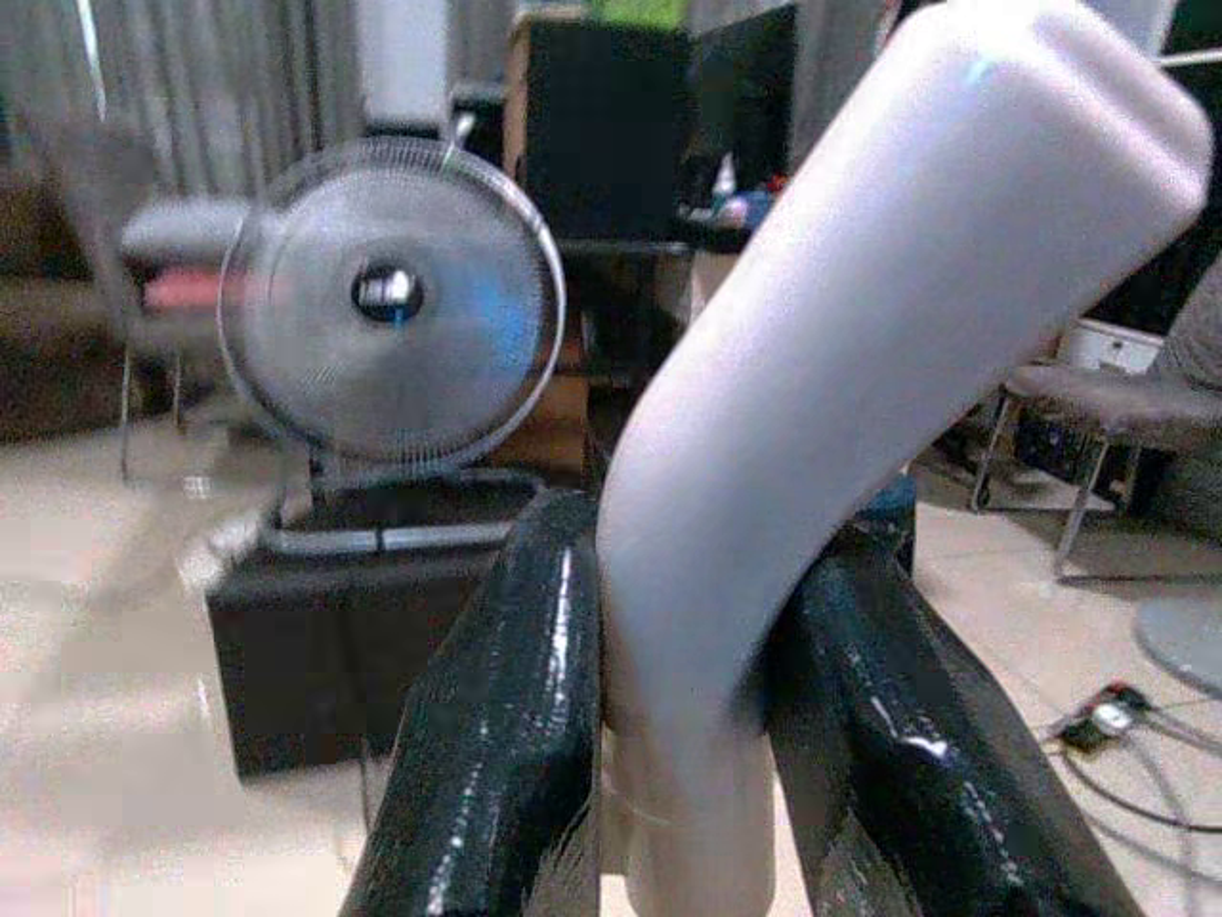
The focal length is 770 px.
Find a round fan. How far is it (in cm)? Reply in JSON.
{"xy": [392, 291], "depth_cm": 94.8}
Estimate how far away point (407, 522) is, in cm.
102.4
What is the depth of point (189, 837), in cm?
90.7
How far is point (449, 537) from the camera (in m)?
1.00
